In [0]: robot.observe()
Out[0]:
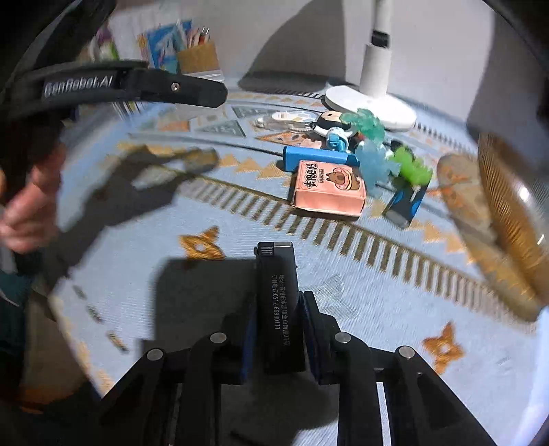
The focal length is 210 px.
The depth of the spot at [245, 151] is 8.6 in.
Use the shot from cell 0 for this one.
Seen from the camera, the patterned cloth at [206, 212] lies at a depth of 6.9 in.
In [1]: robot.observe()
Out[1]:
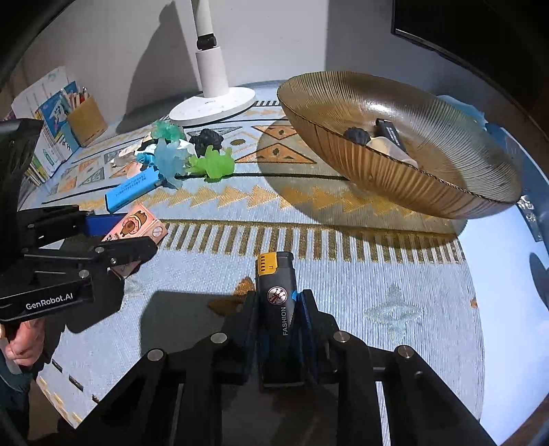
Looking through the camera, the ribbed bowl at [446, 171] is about 7.7 in away.
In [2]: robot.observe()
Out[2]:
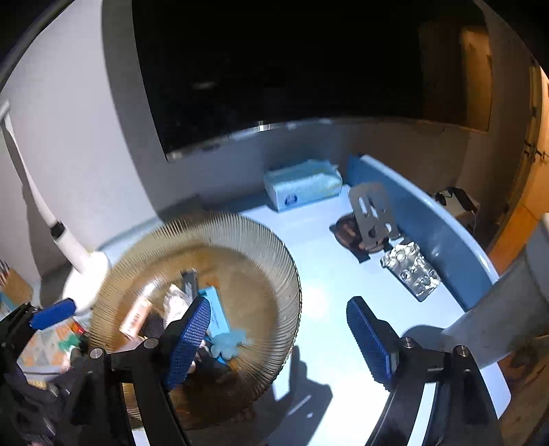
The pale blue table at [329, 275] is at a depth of 11.2 in.
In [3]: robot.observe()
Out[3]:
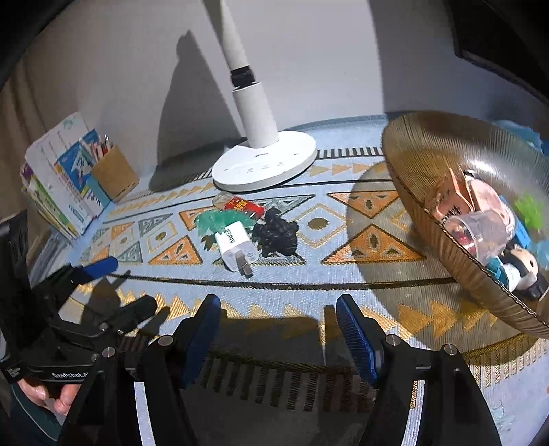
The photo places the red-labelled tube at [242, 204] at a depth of 8.9 in.
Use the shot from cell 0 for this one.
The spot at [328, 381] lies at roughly 2.5 in from the camera.
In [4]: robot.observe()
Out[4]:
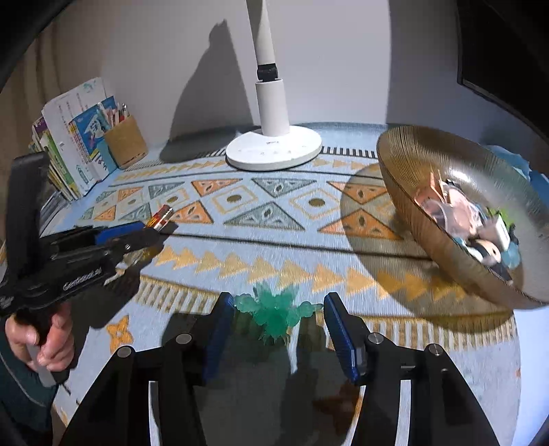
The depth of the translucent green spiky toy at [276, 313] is 4.3 in.
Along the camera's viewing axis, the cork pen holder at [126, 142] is 15.1 in out.
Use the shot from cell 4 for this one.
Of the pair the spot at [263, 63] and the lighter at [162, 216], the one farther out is the spot at [263, 63].
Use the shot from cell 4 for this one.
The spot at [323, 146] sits 12.7 in from the camera.
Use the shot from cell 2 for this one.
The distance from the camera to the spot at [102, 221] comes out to 13.6 in.
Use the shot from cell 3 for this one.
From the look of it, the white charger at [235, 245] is 6.4 in from the camera.
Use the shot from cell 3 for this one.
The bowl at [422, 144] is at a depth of 6.8 in.
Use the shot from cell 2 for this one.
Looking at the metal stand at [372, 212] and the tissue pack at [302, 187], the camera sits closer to the metal stand.
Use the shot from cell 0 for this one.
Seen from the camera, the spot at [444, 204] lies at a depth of 6.7 in.
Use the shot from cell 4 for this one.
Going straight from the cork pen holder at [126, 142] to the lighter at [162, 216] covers 15.1 in.
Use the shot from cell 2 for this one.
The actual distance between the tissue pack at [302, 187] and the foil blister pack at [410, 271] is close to 9.1 in.
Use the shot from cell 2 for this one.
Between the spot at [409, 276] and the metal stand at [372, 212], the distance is 4.2 in.
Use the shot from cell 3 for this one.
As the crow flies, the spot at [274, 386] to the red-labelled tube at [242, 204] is 7.0 in.
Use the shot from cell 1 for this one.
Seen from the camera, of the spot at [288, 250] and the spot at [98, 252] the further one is the spot at [288, 250].
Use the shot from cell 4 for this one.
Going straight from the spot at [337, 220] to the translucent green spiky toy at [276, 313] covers 5.2 in.
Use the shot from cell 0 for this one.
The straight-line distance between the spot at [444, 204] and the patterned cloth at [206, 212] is 9.4 in.
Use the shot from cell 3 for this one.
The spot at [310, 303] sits 5.7 in from the camera.
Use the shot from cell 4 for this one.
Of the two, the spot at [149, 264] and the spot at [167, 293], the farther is the spot at [149, 264].
